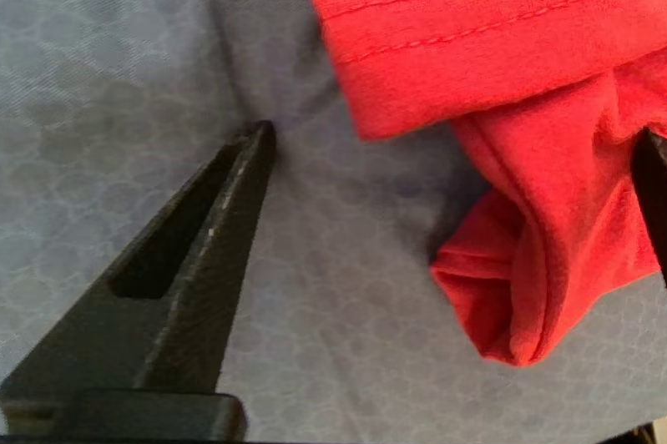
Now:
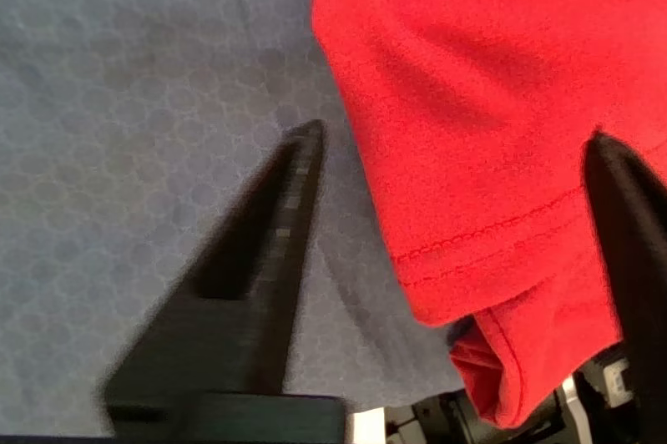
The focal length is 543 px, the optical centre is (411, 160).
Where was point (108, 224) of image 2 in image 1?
hidden
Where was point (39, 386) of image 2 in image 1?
out of view
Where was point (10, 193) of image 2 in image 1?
out of view
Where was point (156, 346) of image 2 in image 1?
on the gripper
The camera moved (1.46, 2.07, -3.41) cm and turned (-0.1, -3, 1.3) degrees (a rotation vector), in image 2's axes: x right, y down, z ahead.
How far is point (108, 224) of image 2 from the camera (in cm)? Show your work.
Match in image 1: hidden, so can't triangulate
Depth ≈ 14.5 cm
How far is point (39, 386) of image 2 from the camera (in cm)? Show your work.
Match in image 1: out of view, so can't triangulate
Depth ≈ 15.2 cm
